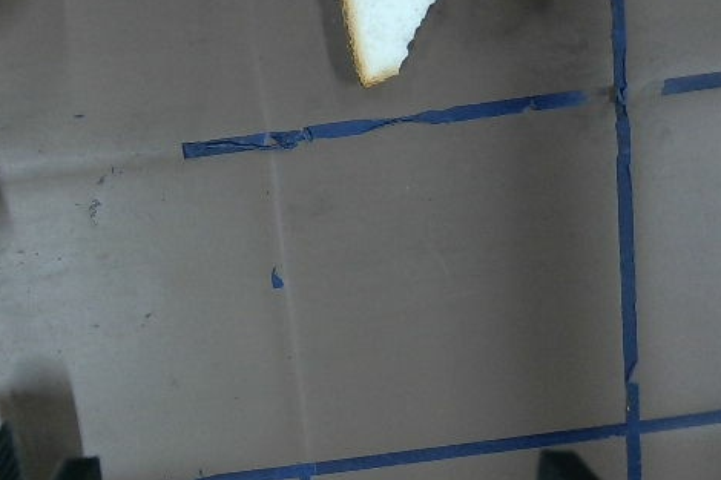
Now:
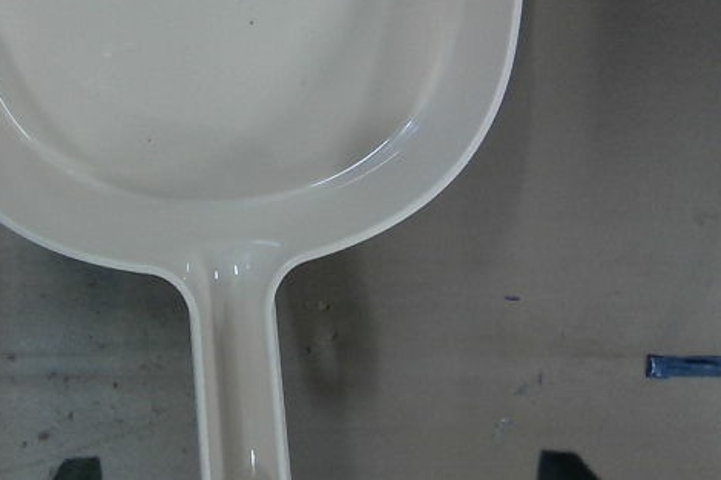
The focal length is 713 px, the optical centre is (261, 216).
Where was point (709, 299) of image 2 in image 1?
[213, 98]
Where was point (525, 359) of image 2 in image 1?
[99, 157]
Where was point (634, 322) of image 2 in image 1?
[166, 121]
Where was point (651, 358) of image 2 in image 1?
[184, 145]
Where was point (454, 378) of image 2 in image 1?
[54, 176]
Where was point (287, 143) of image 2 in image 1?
out of view
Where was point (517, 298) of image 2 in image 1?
[82, 114]
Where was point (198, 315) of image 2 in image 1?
out of view
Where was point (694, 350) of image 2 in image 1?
[213, 135]
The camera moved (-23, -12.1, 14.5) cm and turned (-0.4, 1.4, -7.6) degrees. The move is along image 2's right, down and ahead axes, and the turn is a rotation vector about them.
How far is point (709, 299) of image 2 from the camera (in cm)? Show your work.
In image 1: (213, 98)
Lens distortion: small
With the camera's turn undone = (213, 98) rotated by (0.4, -1.4, 7.6) degrees = (212, 86)
Parallax in x = 212 - 709 = -497 px
Pixels from centre = 212 - 261 = -49 px
Depth = (focal length * move right - pixels from centre * move ahead) / parallax = (713 * (-23) - (-49) * 14.5) / (-497) = (-16399 - (-710.5)) / (-497) = -15688.5 / (-497) = 31.6 cm
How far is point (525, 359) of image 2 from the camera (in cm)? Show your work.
In image 1: (99, 157)
Lens distortion: small
With the camera's turn undone = (99, 157) rotated by (0.4, -1.4, 7.6) degrees = (90, 129)
Parallax in x = 90 - 525 = -435 px
Pixels from centre = 90 - 261 = -171 px
Depth = (focal length * move right - pixels from centre * move ahead) / parallax = (713 * (-23) - (-171) * 14.5) / (-435) = (-16399 - (-2479.5)) / (-435) = -13919.5 / (-435) = 32.0 cm
